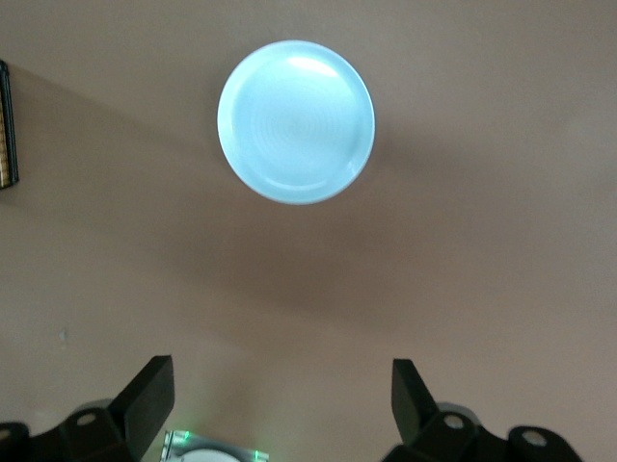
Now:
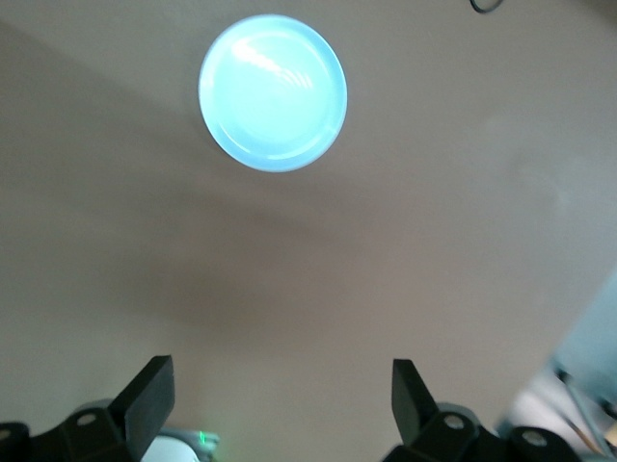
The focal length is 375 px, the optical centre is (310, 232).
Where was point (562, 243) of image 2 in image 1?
out of view
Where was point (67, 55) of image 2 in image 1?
[103, 107]
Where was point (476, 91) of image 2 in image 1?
[547, 93]
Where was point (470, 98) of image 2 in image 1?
[539, 102]
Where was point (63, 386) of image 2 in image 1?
hidden
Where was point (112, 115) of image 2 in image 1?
[145, 157]
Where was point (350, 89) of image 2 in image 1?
[382, 108]
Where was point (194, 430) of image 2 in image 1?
[246, 448]
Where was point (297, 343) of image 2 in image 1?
[343, 373]
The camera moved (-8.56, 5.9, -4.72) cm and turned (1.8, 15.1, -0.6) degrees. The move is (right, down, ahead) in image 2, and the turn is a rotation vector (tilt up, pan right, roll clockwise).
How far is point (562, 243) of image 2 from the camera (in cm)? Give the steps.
Match in image 1: out of view, so can't triangulate
Depth by eye ≈ 66.0 cm
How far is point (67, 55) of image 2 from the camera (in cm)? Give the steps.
Match in image 1: (103, 107)
Lens distortion: small
With the camera's turn undone = (103, 107) rotated by (-1.8, -15.1, 0.6) degrees = (-47, 92)
Disparity in x = -47 − 67 = -114 px
Pixels from centre = -47 − 310 = -357 px
Depth = (focal length × move right − pixels from centre × move ahead) / disparity = (375 × (-8.56) − (-357) × (-4.72)) / (-114) = (-3210 − 1685.04) / (-114) = -4895.04 / (-114) = 42.9 cm
